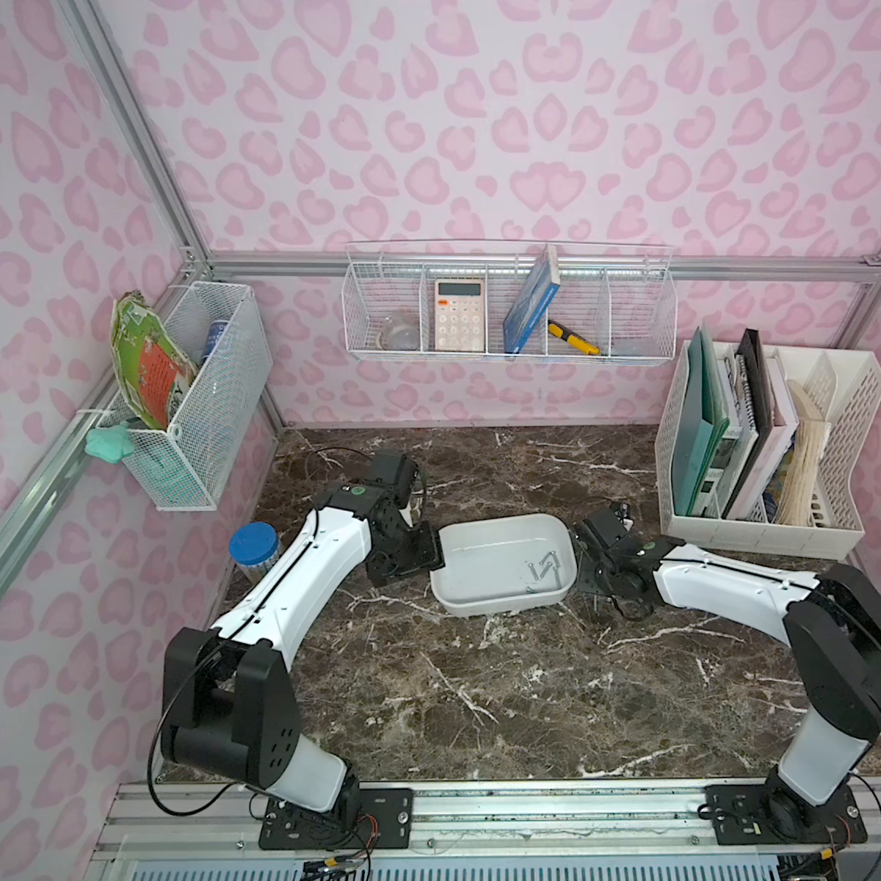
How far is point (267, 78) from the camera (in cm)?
77.6
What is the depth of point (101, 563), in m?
0.77
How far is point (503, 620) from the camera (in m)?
0.94
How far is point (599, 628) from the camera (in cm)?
92.6
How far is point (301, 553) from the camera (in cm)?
53.3
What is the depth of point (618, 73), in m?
0.78
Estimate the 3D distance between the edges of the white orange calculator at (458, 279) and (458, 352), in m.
0.13
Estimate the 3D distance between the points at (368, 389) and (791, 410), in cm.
83.6
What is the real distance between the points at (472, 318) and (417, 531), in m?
0.41
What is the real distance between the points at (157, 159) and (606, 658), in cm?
103.3
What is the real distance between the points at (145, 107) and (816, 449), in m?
1.16
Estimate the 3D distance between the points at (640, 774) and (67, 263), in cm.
103.1
